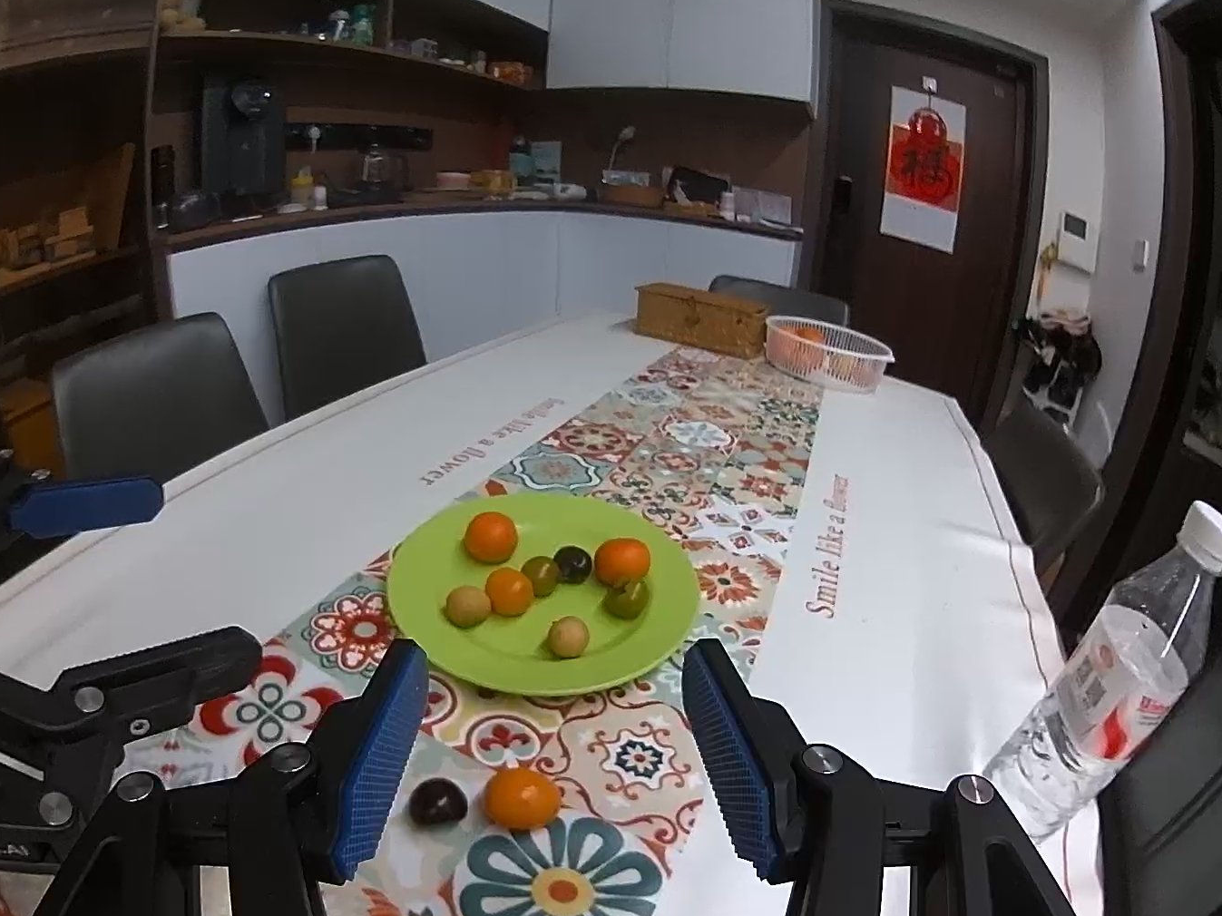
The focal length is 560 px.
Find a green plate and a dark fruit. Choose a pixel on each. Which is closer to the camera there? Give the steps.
Green plate: pixel (499, 653), depth ≈ 33.8 cm
Dark fruit: pixel (438, 801), depth ≈ 23.4 cm
Compare the depths: 23.4 < 33.8
Closer to the camera: dark fruit
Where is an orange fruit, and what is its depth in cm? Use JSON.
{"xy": [519, 796], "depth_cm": 23.6}
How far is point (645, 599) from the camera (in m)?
0.369
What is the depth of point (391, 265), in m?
1.229
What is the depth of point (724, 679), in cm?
10.3
